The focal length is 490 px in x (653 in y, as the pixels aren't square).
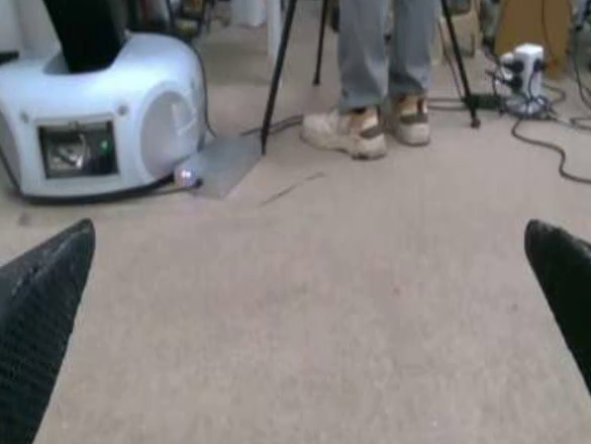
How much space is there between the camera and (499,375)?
0.73m

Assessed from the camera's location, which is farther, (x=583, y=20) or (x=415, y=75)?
(x=583, y=20)

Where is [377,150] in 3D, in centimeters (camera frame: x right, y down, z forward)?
(21.8, -14.5, 133.9)

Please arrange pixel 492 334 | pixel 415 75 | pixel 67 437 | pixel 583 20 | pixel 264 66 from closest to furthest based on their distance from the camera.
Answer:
pixel 67 437, pixel 492 334, pixel 415 75, pixel 264 66, pixel 583 20

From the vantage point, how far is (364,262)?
0.95 meters

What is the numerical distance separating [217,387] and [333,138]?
0.80m

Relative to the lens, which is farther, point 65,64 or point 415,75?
point 415,75

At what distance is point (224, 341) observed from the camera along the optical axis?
77.0cm

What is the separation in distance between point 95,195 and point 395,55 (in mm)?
831

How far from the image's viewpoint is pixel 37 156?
3.322 ft

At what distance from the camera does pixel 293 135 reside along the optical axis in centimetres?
146.2

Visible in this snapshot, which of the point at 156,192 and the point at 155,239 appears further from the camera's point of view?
the point at 156,192

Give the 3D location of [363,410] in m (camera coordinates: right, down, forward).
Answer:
(0.091, 0.192, 0.674)

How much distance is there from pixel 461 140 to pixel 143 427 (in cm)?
112.2

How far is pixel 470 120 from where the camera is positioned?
5.141 feet

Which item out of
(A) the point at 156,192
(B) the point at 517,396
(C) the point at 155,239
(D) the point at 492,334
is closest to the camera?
(B) the point at 517,396

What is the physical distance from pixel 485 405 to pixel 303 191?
1.969 ft

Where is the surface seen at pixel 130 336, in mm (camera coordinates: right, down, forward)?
(-264, 137, 771)

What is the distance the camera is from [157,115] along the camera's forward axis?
1.08 metres

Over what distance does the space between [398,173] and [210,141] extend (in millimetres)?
500

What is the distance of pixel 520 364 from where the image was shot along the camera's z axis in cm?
74.9

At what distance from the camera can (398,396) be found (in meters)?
0.69

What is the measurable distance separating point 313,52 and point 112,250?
1.46 meters
